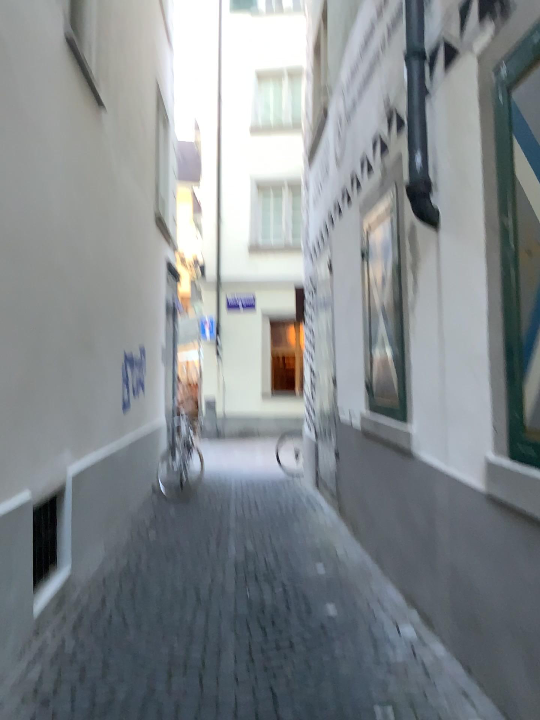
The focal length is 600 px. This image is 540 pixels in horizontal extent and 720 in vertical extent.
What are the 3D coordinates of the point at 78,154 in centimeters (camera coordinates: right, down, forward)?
(-131, -136, 412)

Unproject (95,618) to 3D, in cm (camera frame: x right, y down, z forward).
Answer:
(-96, 148, 332)

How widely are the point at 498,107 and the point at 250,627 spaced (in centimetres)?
286

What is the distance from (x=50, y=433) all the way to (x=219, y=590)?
1.53 m

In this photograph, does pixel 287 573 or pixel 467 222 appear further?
pixel 287 573

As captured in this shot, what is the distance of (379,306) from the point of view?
166 inches

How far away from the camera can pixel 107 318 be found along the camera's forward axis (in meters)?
4.99

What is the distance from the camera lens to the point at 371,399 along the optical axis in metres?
4.52

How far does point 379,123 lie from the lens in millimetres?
4008

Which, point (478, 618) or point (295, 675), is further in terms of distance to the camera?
point (295, 675)

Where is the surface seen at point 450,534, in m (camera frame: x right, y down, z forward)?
(0.87, 0.88, 2.89)

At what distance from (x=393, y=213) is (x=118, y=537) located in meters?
3.34

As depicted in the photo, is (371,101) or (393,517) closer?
(393,517)

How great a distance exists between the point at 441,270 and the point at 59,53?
267 centimetres

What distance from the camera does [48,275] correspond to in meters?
3.33

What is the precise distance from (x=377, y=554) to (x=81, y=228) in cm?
312

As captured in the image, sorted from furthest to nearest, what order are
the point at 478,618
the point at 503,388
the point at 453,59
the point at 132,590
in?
1. the point at 132,590
2. the point at 453,59
3. the point at 478,618
4. the point at 503,388

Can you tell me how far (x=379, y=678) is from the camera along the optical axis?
2709 mm

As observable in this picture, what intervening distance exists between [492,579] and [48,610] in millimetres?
2344

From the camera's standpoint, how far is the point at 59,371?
3592 mm

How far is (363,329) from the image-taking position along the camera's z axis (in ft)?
15.5

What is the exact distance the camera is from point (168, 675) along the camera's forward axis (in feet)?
9.04

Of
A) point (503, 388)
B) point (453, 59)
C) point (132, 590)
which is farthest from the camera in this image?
point (132, 590)
